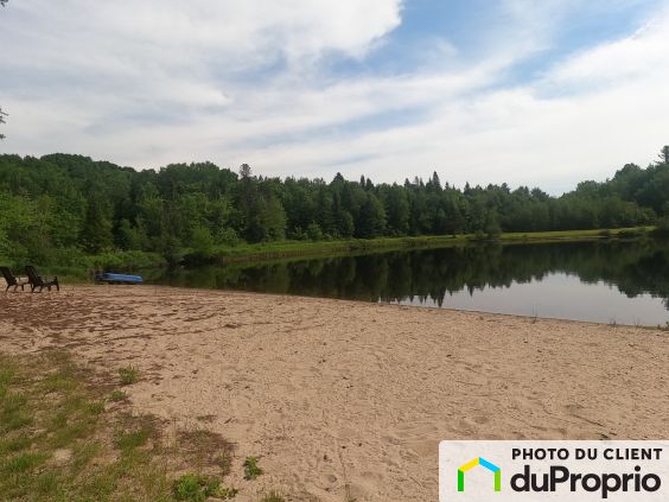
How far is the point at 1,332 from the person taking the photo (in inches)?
464

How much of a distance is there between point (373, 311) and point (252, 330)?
5396 millimetres

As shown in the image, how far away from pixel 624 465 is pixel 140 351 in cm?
915

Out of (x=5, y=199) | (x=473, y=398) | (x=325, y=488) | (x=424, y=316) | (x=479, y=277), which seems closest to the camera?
(x=325, y=488)

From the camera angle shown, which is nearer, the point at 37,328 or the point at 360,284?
the point at 37,328

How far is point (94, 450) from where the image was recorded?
5297 millimetres

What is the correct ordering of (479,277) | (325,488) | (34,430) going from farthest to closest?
(479,277) > (34,430) > (325,488)

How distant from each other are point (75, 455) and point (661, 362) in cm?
1019

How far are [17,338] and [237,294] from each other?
1179 centimetres

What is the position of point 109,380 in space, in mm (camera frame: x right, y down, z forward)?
(-3982, 2295, 8053)

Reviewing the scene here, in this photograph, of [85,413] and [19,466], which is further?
[85,413]

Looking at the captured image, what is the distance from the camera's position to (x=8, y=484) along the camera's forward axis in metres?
4.49

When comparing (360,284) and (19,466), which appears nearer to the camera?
(19,466)

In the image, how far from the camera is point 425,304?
26.0m

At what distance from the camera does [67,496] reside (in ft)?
14.2

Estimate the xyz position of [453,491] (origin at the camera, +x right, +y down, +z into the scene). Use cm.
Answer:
(126, 254, 478)

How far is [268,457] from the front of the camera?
540 centimetres

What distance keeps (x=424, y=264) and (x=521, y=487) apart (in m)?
51.4

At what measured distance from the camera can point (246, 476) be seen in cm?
494

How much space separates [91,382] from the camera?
7.88 m

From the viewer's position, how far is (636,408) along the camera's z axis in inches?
262

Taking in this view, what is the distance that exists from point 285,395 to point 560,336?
7735mm

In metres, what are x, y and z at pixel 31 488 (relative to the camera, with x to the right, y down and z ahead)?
(-2.95, 2.31, 4.44)
